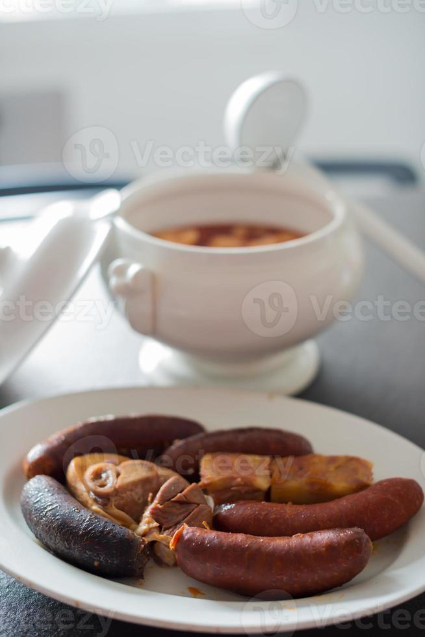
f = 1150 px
- the red chorizo sausage seen at (273,559) breadth: 0.036 m
- the white ceramic bowl rim seen at (193,177) vs the tureen base seen at (232,374) (larger): The white ceramic bowl rim
- Euclidean the red chorizo sausage seen at (273,559)–the cooked pork meat piece seen at (115,485): 0.129 m
